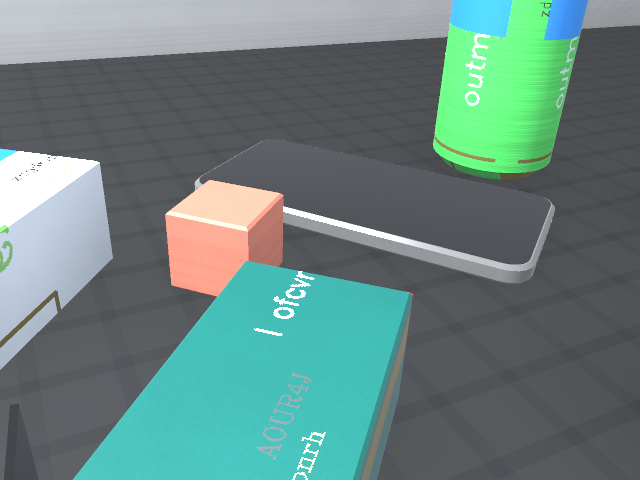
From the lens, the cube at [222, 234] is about 19.7 cm away.
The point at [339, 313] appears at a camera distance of 14.6 cm.
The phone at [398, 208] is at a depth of 25.8 cm.
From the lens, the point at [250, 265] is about 16.3 cm away.
